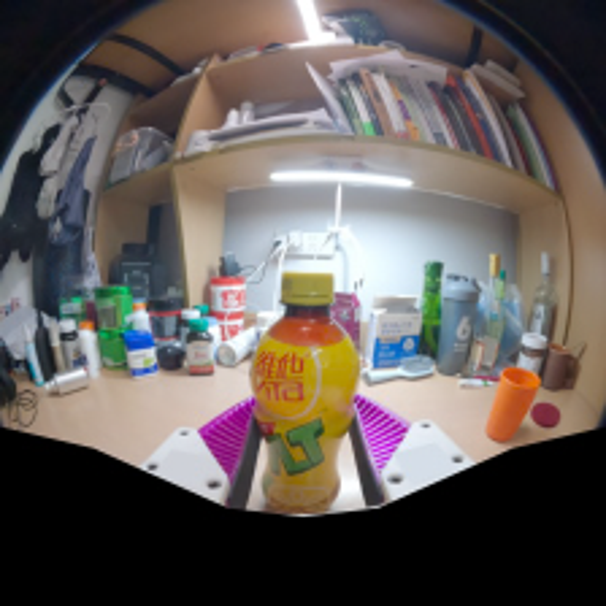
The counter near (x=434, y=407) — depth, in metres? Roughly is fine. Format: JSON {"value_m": 0.33}
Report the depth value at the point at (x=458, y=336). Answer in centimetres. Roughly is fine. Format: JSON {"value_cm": 42}
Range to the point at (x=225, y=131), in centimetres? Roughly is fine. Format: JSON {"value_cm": 30}
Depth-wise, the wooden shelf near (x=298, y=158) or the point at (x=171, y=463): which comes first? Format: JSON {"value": "point at (x=171, y=463)"}
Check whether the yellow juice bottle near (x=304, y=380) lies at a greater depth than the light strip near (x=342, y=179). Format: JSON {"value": false}
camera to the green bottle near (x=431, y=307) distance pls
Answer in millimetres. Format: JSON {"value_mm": 512}
